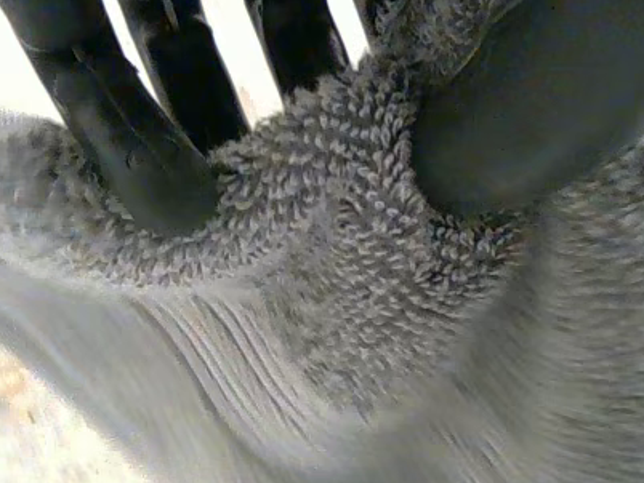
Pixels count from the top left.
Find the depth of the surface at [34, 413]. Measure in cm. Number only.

50.7

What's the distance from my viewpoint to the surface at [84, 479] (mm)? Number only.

504

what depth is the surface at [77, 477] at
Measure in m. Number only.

0.503

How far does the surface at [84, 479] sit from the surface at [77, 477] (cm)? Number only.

0.5

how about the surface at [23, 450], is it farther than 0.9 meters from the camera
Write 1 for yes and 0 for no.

0

